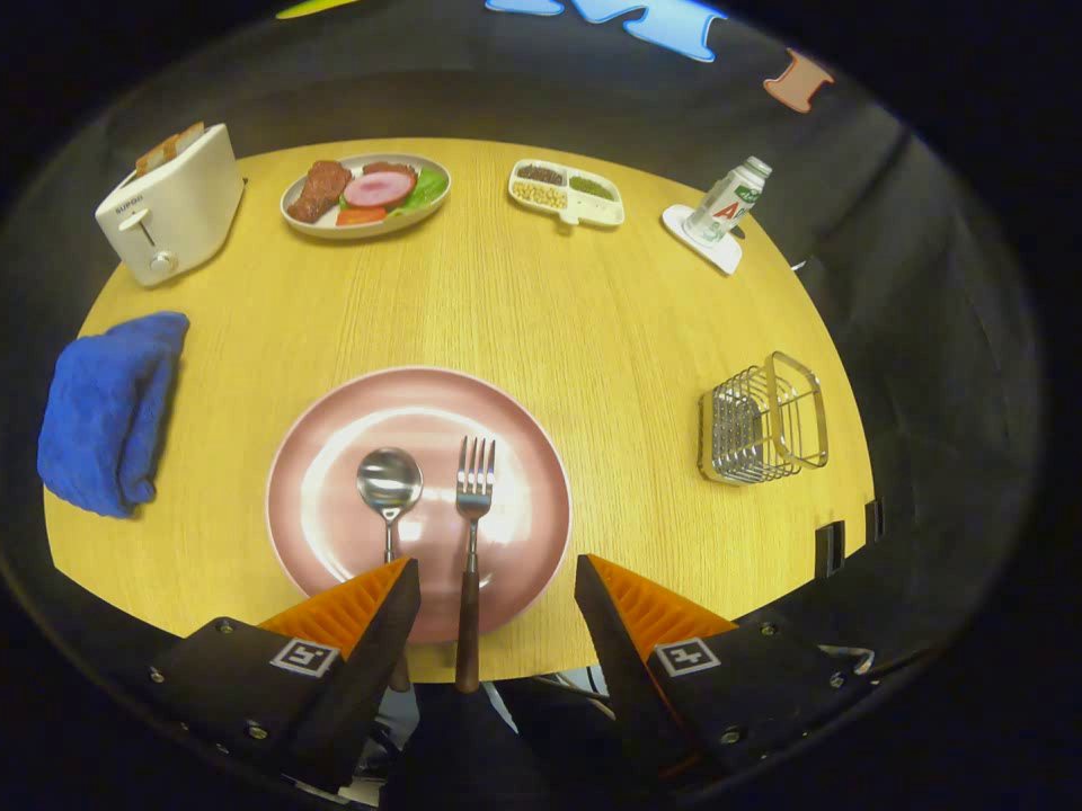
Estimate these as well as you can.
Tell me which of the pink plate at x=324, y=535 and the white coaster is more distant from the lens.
white coaster
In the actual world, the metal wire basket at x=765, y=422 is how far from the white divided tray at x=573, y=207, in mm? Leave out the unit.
375
